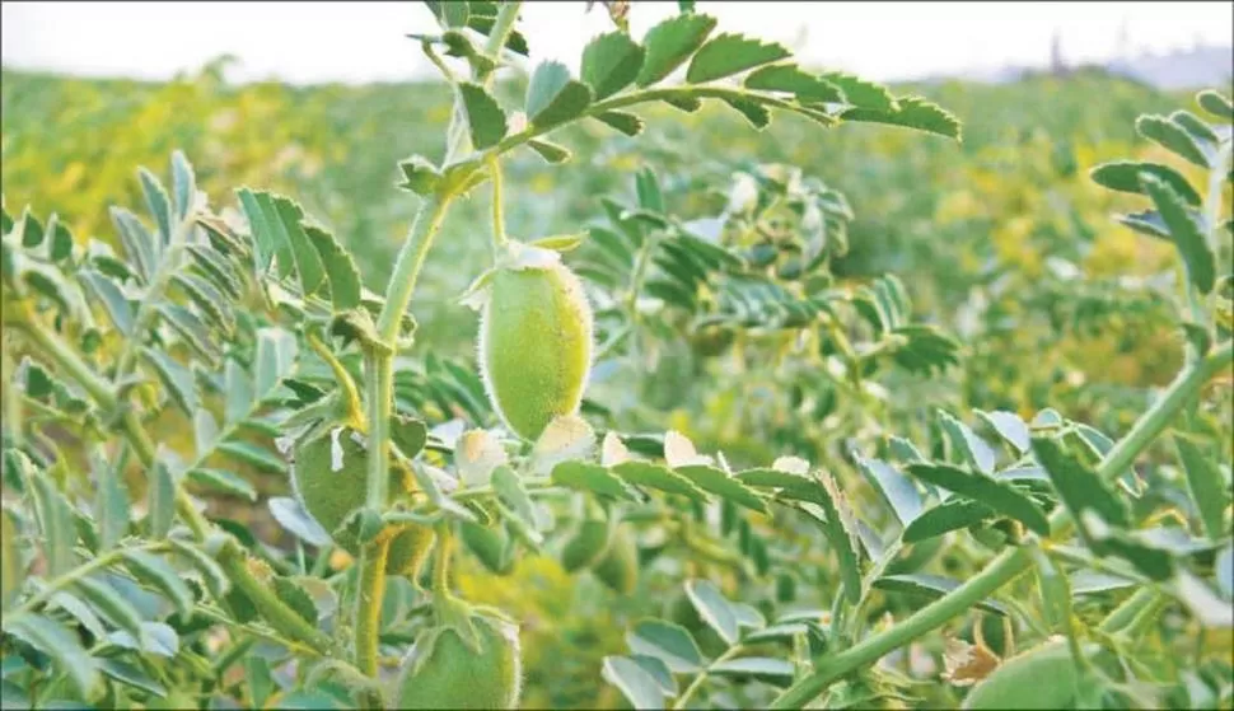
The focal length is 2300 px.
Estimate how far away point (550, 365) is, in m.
0.29
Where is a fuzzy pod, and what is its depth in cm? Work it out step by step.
Location: (534, 345)
Edges: (532, 440), (538, 265)
Apparent span = √((538 − 532)² + (440 − 265)²) = 175 px
Actual span ≈ 2.2 cm
Distance from the camera = focal length × actual span ÷ apparent span = 2300 × 2.2 ÷ 175 = 28.9 cm
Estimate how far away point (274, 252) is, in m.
0.29
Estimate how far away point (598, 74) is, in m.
0.27
